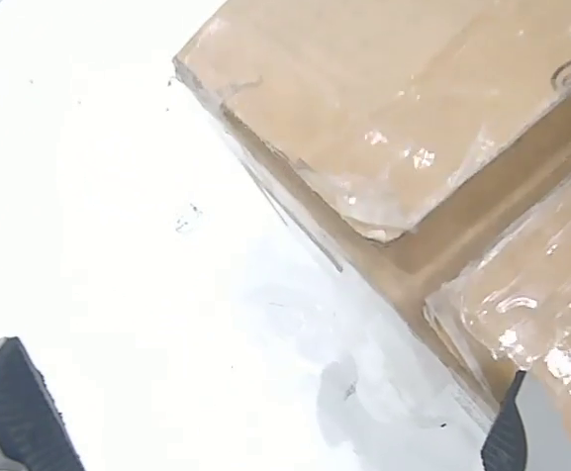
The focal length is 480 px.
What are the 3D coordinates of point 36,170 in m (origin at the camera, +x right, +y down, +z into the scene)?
(-0.200, -0.052, 0.394)

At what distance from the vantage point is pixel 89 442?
1.044ft

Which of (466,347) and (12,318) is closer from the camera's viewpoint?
(466,347)

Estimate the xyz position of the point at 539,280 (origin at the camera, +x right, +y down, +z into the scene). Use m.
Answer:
(0.068, 0.012, 0.128)

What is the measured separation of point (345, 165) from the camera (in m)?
0.14

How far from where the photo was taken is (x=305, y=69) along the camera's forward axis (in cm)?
15.9

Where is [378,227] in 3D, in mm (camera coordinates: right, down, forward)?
(25, -2, 132)

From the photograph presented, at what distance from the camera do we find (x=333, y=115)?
0.488ft

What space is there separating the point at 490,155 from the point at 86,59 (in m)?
0.37

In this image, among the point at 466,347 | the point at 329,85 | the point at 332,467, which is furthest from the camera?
the point at 332,467

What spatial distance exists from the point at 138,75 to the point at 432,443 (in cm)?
34.4

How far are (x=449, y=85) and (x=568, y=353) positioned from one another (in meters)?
0.08

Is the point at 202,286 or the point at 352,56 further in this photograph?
the point at 202,286

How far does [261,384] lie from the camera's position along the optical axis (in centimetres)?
30.5

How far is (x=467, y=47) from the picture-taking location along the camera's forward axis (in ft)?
0.47

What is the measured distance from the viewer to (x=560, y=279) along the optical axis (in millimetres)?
127

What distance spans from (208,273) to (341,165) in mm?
211

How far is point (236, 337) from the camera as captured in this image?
0.32m

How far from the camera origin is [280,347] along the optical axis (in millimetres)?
310

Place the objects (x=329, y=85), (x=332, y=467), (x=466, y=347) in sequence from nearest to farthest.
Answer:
1. (x=466, y=347)
2. (x=329, y=85)
3. (x=332, y=467)

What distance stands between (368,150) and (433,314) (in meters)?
0.05

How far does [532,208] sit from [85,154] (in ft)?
1.12
